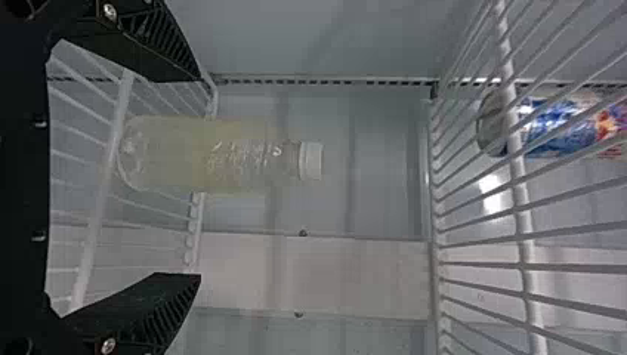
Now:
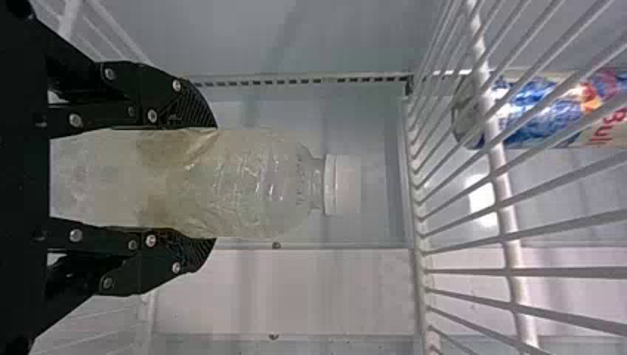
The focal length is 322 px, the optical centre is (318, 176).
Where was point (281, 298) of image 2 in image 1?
[307, 280]
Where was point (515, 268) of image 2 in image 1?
[529, 263]
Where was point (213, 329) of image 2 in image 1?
[244, 304]
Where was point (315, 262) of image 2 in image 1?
[339, 250]
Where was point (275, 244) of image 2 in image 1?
[302, 232]
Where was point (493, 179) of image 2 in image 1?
[513, 186]
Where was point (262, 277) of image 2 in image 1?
[290, 260]
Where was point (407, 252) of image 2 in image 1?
[424, 245]
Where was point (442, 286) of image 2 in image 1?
[457, 276]
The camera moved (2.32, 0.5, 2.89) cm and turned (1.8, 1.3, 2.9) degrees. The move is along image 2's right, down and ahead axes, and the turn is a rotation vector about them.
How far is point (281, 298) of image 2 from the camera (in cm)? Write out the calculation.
Match in image 1: (307, 280)
Lens distortion: small
With the camera's turn undone = (307, 280) rotated by (-1.8, -1.3, -2.9) degrees = (305, 292)
Disparity in x = 305 - 281 = 24 px
Pixels from centre = 305 - 318 = -13 px
Depth = (focal length * move right - pixels from centre * move ahead) / disparity = (322 * 2.32 - (-13) * 2.89) / 24 = (747.04 - (-37.57)) / 24 = 784.61 / 24 = 32.7 cm
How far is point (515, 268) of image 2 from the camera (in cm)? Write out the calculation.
Match in image 1: (529, 263)
Lens distortion: small
With the camera's turn undone = (529, 263) rotated by (-1.8, -1.3, -2.9) degrees = (525, 262)
Disparity in x = 525 - 515 = 10 px
Pixels from centre = 525 - 318 = 207 px
Depth = (focal length * move right - pixels from centre * move ahead) / disparity = (322 * 2.32 - 207 * 2.89) / 10 = (747.04 - 598.23) / 10 = 148.81 / 10 = 14.9 cm
